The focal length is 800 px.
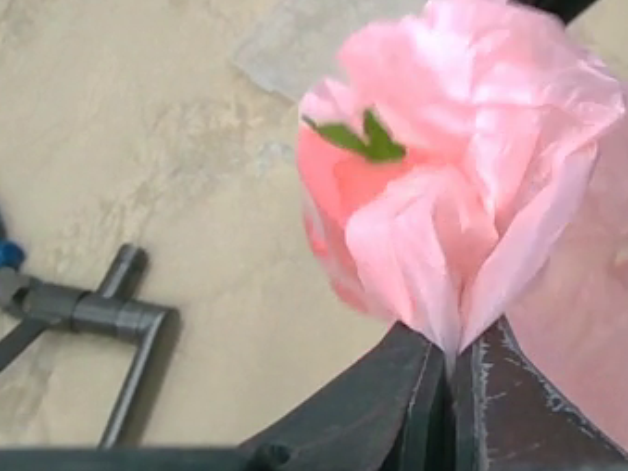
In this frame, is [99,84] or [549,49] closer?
[549,49]

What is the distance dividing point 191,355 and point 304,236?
104 mm

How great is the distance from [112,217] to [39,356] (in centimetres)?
10.3

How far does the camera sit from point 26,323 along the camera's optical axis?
54.3 cm

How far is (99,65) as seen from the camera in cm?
68.1

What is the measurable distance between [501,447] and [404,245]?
5.2 cm

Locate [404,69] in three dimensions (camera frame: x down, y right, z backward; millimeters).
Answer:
(-31, 17, -148)

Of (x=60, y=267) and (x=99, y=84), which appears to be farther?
(x=99, y=84)

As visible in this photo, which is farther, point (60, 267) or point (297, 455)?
point (60, 267)

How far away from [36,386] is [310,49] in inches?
11.98

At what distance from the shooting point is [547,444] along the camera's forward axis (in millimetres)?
76

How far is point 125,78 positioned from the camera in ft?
2.189

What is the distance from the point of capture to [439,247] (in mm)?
123

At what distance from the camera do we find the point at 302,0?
2.198ft

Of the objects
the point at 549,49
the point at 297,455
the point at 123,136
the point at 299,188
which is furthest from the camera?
the point at 123,136

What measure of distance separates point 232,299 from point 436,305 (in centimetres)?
44.0

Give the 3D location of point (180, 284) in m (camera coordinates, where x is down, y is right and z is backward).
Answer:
(0.031, -0.083, -0.567)

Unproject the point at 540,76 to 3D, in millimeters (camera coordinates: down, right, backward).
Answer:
(-29, 41, -138)

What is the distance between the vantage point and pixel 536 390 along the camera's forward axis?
0.300ft

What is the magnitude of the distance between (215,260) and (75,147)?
0.156 meters

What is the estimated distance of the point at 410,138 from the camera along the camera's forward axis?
0.468ft

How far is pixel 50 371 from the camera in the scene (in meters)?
0.556

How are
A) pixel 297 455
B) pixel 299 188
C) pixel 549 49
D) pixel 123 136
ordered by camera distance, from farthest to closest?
pixel 123 136 → pixel 299 188 → pixel 549 49 → pixel 297 455
